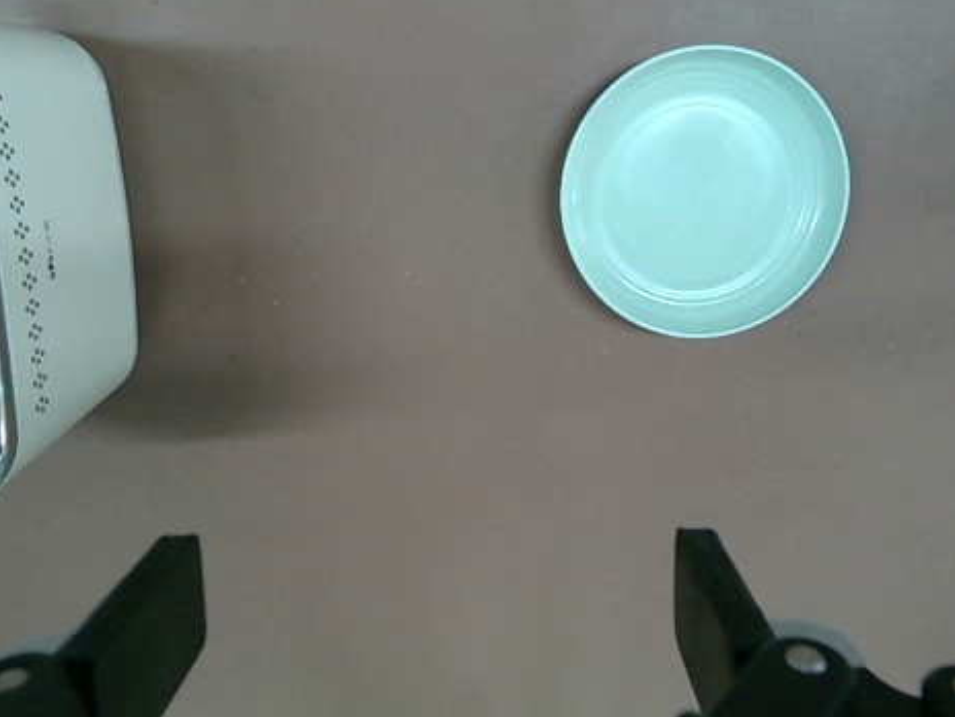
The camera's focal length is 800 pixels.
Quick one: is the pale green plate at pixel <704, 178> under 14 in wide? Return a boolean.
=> True
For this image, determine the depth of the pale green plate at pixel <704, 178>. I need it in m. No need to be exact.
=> 0.55 m
